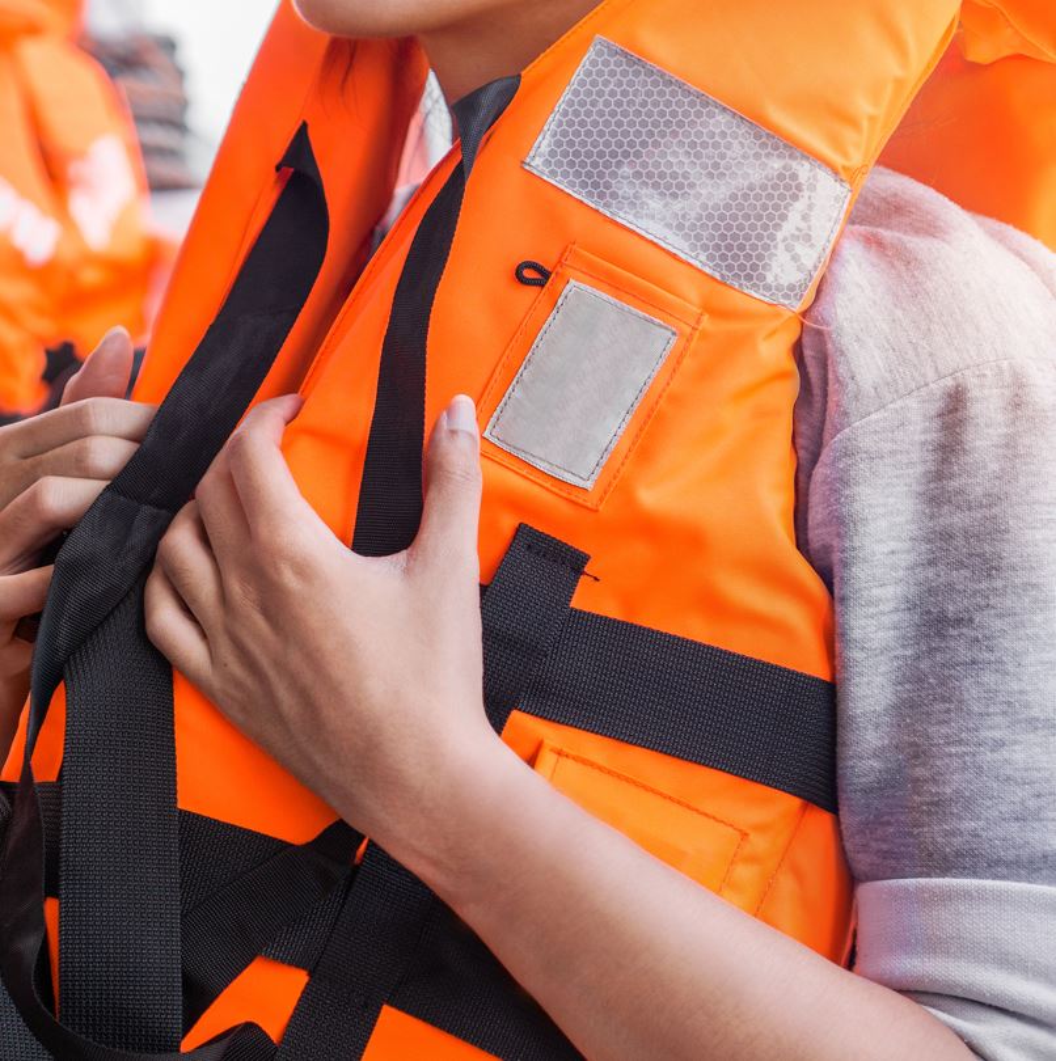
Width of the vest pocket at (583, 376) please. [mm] 52 mm.
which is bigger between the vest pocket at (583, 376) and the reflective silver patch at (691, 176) The reflective silver patch.
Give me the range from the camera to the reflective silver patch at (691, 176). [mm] 546 mm.
